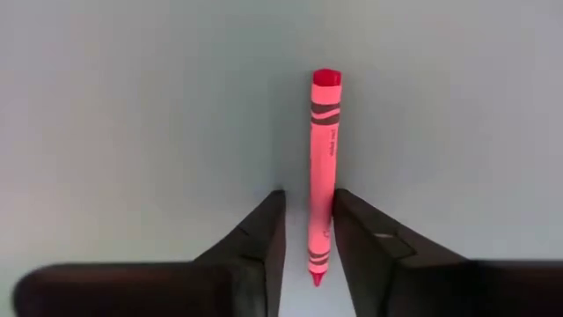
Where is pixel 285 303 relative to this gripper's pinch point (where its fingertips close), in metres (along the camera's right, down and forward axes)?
(-0.008, 0.047, 0.017)

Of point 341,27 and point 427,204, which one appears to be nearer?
point 341,27

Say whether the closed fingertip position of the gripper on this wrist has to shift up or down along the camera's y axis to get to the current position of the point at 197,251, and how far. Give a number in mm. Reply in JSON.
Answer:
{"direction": "down", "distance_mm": 18}

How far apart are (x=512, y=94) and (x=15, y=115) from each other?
14.6 cm

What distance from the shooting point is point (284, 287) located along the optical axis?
12.2 centimetres

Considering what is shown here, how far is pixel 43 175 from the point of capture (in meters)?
0.09

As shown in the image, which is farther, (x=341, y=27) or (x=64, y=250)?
(x=64, y=250)

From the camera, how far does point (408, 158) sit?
0.09 metres

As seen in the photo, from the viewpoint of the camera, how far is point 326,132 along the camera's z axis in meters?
0.08

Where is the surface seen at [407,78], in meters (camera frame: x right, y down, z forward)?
(0.036, -0.022, 0.080)

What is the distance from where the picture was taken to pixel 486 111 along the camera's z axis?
86mm

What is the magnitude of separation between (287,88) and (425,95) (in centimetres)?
4.0

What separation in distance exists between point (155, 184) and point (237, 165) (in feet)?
0.09

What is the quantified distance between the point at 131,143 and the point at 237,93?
37 millimetres

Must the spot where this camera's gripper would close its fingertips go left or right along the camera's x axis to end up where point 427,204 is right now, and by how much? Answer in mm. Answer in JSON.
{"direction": "right", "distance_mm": 44}

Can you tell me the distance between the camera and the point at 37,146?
0.09m

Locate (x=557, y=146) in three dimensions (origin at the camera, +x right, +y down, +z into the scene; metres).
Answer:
(0.093, -0.003, 0.095)

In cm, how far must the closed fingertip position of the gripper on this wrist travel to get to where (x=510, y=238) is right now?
8.5

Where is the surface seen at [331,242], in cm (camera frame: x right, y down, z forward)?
(1.9, 3.3, 10.8)

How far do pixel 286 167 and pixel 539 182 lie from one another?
0.09 m

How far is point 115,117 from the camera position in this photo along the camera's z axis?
8.4cm

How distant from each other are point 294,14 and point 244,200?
60mm

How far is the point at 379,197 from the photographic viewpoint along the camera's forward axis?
10.2 centimetres

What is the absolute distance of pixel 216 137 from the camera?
0.09 metres

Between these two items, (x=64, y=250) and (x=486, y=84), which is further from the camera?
(x=64, y=250)
